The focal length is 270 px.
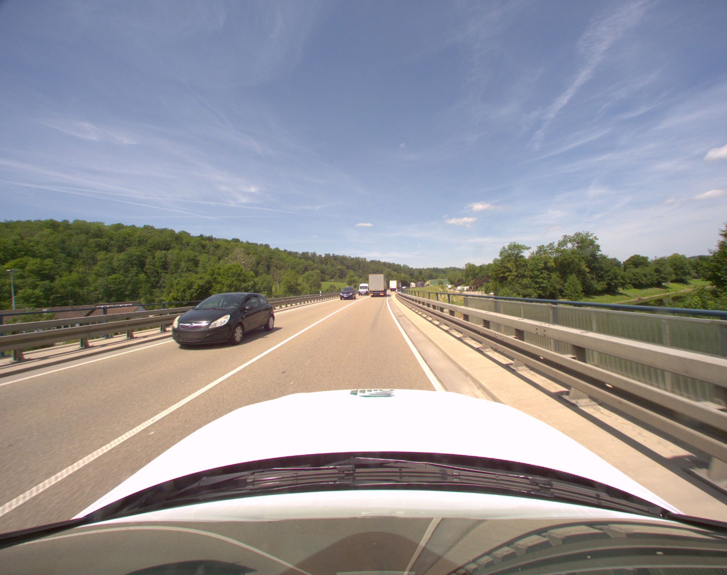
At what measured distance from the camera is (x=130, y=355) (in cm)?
641

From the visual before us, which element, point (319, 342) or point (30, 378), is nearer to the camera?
point (30, 378)

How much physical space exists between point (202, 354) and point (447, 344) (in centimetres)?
571

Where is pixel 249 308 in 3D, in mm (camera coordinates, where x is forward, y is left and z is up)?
(8753, 3842, -704)

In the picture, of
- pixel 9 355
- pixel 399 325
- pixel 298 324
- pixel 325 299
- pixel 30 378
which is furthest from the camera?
pixel 325 299

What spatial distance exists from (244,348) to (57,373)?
3.22 meters

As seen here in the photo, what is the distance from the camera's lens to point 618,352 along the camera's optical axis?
2571 millimetres

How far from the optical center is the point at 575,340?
10.2 feet

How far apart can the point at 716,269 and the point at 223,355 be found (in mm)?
26627

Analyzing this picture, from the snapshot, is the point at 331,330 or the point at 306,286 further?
the point at 306,286

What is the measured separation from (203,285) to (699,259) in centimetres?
8148

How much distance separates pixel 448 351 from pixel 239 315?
20.3 ft

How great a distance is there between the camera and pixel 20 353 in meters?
5.97

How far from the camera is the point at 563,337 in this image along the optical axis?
3.32 metres

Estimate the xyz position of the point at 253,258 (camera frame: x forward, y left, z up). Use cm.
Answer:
(7609, 3220, 759)

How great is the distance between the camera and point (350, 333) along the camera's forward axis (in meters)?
8.93

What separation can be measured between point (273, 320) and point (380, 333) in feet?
14.9

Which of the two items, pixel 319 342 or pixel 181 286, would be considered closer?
pixel 319 342

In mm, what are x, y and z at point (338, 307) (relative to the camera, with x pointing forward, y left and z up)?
(21806, 2438, -1700)

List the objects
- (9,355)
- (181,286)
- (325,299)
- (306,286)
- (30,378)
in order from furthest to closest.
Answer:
(306,286)
(181,286)
(325,299)
(9,355)
(30,378)

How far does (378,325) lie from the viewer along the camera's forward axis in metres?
10.9

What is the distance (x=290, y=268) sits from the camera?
7698 cm

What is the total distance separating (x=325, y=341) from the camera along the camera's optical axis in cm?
773
